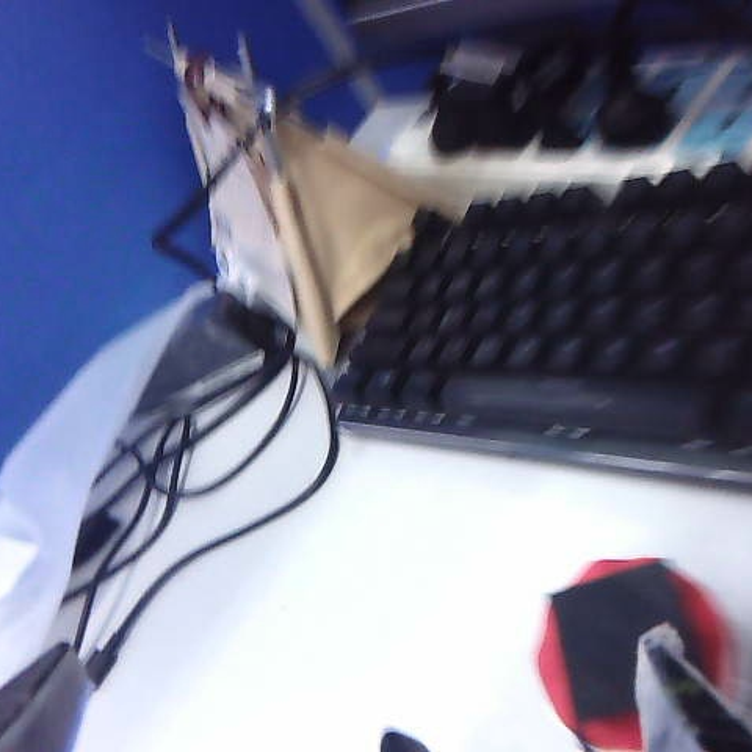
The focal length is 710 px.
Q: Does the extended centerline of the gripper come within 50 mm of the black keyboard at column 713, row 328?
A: No.
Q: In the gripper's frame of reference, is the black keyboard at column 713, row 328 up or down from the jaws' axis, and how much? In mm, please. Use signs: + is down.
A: 39
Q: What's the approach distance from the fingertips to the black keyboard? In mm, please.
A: 169
